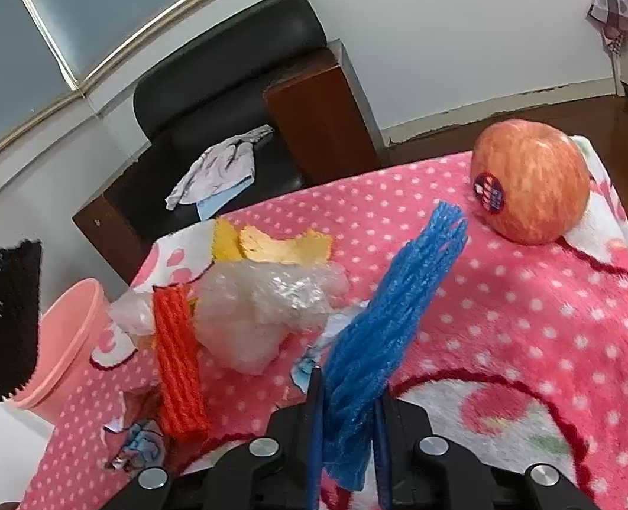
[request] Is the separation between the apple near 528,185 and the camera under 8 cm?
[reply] no
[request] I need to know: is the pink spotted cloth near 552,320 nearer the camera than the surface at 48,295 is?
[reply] yes
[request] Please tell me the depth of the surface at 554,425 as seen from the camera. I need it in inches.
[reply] It's 5 in away.
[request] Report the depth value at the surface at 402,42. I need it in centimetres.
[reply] The surface at 402,42 sits about 126 cm away.
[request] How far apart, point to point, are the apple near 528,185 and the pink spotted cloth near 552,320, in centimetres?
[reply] 8 cm
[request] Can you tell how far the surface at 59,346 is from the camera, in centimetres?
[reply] The surface at 59,346 sits about 49 cm away.
